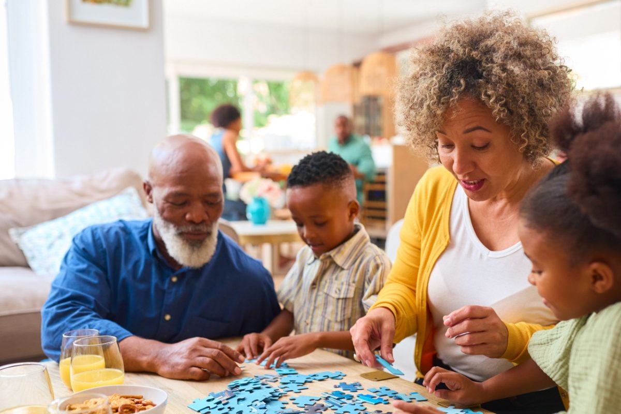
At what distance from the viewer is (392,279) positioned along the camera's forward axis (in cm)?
165

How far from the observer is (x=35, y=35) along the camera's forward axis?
3834 mm

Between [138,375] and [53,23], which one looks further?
[53,23]

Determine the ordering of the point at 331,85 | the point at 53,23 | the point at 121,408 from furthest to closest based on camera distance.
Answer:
the point at 331,85 > the point at 53,23 > the point at 121,408

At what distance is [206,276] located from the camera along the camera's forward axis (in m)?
1.83

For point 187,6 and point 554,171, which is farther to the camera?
point 187,6

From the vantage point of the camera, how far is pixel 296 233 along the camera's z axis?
4.39m

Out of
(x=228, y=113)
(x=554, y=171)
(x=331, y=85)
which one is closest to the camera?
(x=554, y=171)

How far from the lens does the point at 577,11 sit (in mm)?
5930

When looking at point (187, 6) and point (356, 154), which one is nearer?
point (356, 154)

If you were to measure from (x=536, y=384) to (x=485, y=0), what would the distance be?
822 centimetres

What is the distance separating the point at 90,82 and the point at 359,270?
2742mm

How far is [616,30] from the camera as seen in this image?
582 cm

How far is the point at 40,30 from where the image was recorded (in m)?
3.79

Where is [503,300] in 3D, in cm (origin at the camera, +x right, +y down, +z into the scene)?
(45, 22, 141)

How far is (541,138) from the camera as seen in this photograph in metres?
1.35

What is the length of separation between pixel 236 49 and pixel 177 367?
8.94 m

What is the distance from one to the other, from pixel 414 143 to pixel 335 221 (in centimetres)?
42

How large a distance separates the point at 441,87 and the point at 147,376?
0.98 m

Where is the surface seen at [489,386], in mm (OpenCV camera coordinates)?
(373, 374, 1243)

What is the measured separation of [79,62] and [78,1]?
371mm

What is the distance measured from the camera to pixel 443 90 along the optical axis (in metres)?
1.36

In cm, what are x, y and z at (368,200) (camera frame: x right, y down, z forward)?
(84, -9, 859)
